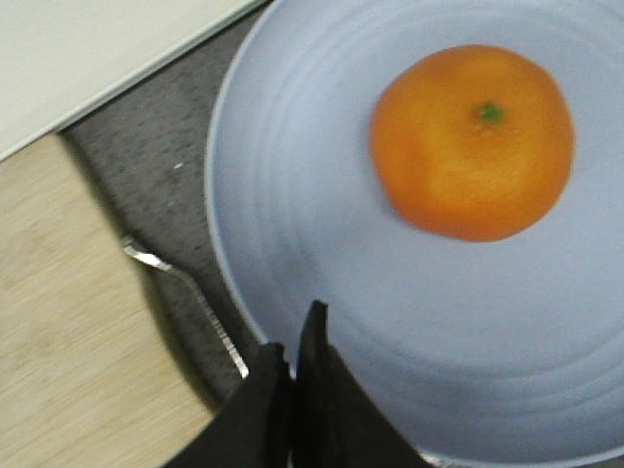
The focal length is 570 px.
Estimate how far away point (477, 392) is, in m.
0.233
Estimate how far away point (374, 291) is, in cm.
25.0
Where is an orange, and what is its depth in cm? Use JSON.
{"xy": [471, 141], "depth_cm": 19.4}
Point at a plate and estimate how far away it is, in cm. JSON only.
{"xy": [521, 352], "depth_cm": 23.7}
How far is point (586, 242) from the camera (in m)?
0.243
